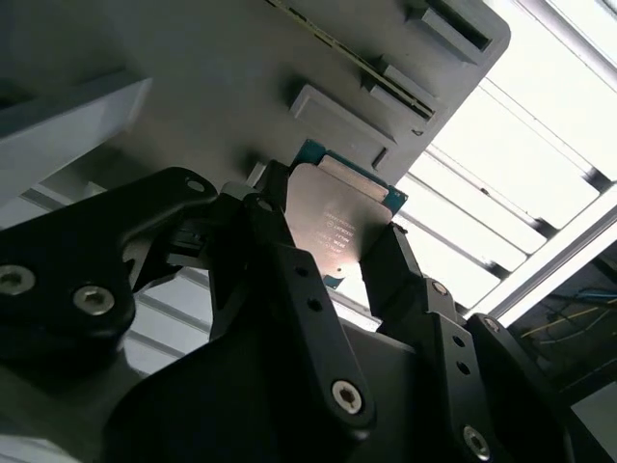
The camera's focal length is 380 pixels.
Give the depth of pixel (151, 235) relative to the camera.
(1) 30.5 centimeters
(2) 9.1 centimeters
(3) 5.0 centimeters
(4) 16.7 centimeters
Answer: 2
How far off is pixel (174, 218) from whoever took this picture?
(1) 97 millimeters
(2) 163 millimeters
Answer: 1
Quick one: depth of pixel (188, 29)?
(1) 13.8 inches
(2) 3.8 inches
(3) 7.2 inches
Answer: 3
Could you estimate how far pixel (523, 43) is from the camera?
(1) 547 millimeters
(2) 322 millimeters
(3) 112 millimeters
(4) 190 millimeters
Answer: 4
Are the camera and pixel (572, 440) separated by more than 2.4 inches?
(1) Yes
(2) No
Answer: 1
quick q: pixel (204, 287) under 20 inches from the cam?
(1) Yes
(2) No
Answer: 1
